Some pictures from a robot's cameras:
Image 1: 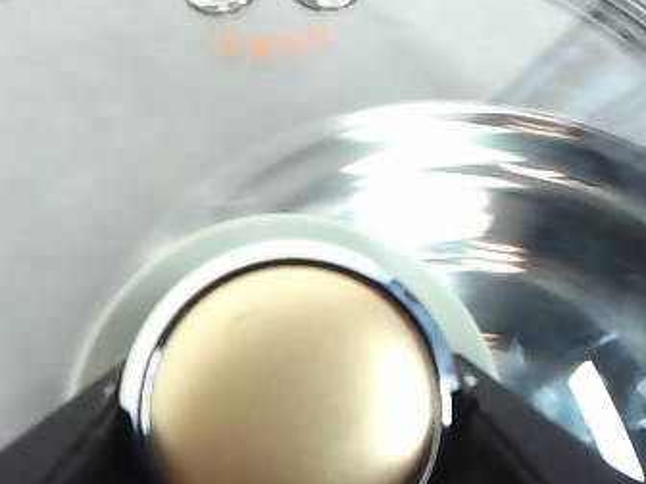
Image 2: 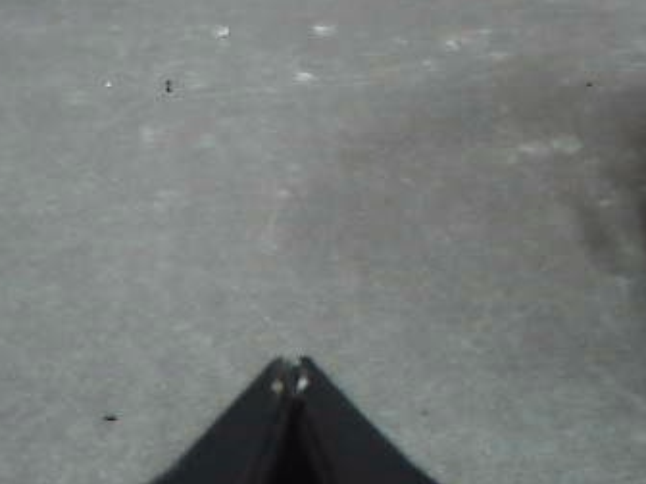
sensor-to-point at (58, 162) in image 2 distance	41.3 cm
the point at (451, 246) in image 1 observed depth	18.8 cm
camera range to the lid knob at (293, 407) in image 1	10.8 cm
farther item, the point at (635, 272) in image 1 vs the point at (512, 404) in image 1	the point at (635, 272) in image 1
